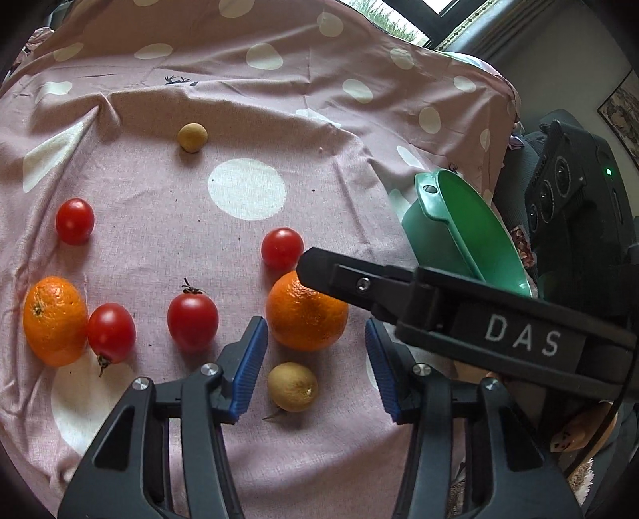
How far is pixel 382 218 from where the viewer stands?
0.681 feet

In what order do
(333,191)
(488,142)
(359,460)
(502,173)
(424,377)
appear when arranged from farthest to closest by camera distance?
(502,173) → (488,142) → (333,191) → (359,460) → (424,377)

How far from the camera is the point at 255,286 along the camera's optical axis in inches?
5.95

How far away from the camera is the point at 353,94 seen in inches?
15.30

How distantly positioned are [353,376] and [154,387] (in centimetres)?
12.1

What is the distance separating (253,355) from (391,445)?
9.9cm

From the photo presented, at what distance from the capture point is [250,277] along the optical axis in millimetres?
152

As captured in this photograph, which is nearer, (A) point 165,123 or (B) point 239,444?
(B) point 239,444

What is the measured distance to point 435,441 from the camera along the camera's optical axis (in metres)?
0.043

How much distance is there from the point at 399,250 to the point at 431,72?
58.5cm

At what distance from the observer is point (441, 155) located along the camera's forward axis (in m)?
0.487

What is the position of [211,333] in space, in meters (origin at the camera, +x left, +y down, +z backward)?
(0.054, 0.036, -0.109)

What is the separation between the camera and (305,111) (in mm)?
299

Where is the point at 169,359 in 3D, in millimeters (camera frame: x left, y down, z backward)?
(80, 52, -104)

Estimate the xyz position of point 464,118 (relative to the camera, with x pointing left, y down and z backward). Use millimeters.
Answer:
(-365, -362, -465)

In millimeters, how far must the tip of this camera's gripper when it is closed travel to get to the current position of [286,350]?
29

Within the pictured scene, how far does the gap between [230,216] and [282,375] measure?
114mm

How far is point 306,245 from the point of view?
0.605 feet

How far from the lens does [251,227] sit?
0.172 m

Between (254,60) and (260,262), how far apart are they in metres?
0.353

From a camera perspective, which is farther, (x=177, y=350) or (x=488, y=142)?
(x=488, y=142)

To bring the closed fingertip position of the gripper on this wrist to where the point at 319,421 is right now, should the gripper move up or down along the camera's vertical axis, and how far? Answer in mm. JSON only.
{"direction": "down", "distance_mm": 59}

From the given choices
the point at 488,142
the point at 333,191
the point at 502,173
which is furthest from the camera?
the point at 502,173

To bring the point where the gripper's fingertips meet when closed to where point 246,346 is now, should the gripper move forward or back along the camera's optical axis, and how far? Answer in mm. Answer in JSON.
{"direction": "back", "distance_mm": 43}

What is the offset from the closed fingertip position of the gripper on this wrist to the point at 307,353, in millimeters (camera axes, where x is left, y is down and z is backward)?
(8, 22, -13)

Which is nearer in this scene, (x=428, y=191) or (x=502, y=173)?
(x=428, y=191)

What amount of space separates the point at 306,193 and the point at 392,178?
120 mm
